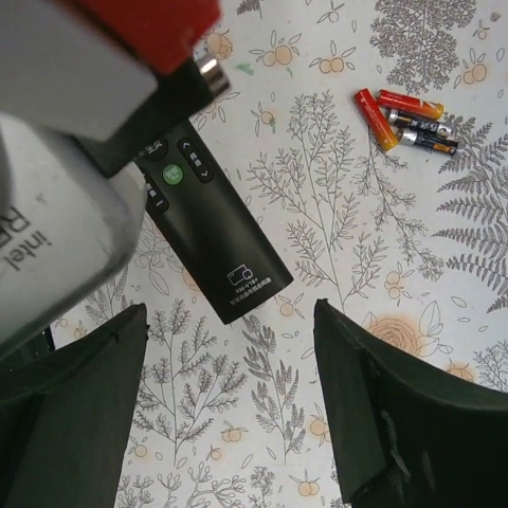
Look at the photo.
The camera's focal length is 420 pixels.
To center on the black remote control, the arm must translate left.
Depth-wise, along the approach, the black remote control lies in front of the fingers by 5.4 cm.
